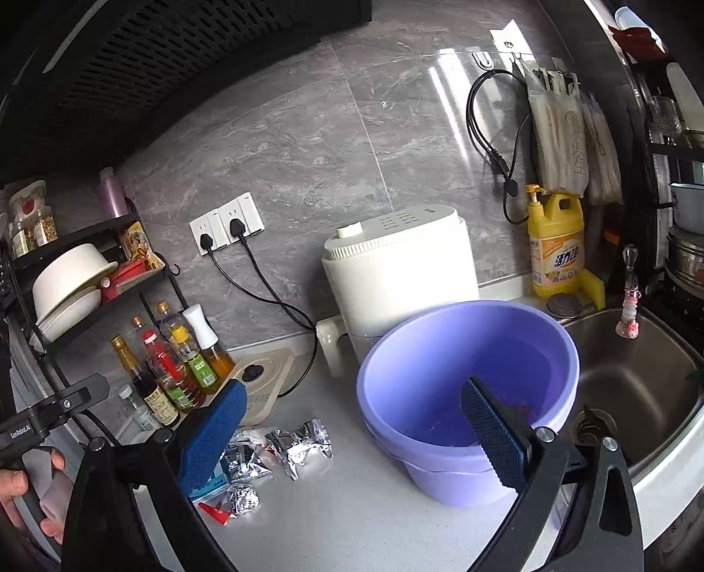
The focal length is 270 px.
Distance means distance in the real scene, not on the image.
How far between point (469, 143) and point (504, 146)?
7.8cm

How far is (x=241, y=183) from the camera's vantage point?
1.620ft

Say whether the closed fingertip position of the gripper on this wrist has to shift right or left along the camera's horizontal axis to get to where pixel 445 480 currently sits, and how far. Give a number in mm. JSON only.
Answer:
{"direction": "right", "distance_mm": 73}

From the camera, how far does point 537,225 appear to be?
1.367 ft

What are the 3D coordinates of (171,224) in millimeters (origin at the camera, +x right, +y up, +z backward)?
(-442, 190, -535)

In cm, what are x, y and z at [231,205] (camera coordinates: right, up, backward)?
(-25.5, 20.4, -50.7)

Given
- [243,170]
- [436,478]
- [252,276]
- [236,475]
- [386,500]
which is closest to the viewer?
[436,478]

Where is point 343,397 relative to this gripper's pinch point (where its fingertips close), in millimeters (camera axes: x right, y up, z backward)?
(-15, -132, -328)

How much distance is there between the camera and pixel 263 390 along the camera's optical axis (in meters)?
0.500

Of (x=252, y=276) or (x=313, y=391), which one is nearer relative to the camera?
(x=313, y=391)

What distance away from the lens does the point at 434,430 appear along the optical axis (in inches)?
12.53

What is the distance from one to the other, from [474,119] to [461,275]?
1.154 feet

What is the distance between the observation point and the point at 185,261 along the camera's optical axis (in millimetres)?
574

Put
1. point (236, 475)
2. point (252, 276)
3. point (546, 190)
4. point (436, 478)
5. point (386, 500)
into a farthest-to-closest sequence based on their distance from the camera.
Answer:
point (252, 276), point (546, 190), point (236, 475), point (386, 500), point (436, 478)

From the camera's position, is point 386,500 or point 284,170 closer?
point 386,500

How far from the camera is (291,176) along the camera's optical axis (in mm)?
486

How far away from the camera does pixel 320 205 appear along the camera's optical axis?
0.508 m

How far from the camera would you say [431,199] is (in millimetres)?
488

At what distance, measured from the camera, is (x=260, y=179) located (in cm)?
49.0

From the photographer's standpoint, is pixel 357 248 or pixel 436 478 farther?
pixel 357 248

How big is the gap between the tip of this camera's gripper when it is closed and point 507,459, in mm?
82

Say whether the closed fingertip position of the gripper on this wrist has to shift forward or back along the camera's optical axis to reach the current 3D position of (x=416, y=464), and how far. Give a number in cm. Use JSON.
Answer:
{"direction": "forward", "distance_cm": 2.3}

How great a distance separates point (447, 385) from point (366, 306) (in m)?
0.144

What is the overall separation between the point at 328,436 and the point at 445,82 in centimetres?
68.1

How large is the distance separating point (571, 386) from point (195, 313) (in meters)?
0.664

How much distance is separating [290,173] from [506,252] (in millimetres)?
482

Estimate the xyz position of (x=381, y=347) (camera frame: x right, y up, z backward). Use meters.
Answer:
(0.030, -0.046, -0.270)
